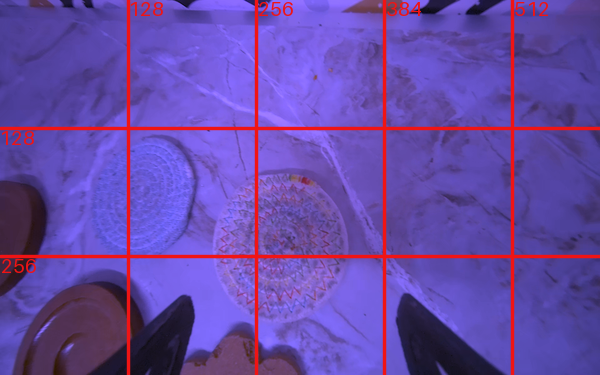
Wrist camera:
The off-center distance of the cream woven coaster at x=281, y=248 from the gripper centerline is 0.4 inches left.
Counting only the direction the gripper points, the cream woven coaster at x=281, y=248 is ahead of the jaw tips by 2.6 inches.
